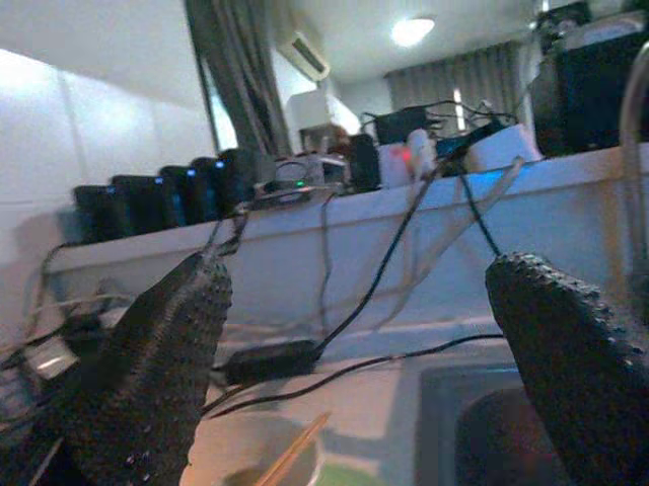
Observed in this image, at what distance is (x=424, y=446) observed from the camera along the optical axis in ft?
1.26

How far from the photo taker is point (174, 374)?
0.07m

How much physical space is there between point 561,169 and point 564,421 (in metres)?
0.50

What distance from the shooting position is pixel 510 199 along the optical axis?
51.1 centimetres

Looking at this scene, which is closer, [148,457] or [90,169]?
[148,457]

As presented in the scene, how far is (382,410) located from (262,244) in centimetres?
28.7

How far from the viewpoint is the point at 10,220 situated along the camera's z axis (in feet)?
2.29

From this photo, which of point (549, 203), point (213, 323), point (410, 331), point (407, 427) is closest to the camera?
point (213, 323)

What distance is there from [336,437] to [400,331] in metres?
0.20

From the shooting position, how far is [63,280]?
0.75 meters

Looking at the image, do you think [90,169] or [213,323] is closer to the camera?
[213,323]

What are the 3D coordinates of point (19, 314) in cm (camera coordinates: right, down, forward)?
(-51.8, 12.5, 68.9)

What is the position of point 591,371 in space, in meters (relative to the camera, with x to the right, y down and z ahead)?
(0.042, 0.021, 0.064)

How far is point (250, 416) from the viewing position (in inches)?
14.12

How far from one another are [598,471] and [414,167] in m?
0.52

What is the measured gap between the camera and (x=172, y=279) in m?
0.08

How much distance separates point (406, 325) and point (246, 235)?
0.877ft

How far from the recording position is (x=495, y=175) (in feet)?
1.62

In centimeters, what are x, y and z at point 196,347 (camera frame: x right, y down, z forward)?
(-2.6, 2.1, 8.0)

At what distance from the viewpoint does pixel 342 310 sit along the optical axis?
587 mm

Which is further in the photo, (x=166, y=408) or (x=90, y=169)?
(x=90, y=169)

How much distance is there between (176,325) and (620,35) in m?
0.72

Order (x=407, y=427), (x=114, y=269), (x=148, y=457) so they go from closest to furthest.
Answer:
(x=148, y=457), (x=407, y=427), (x=114, y=269)
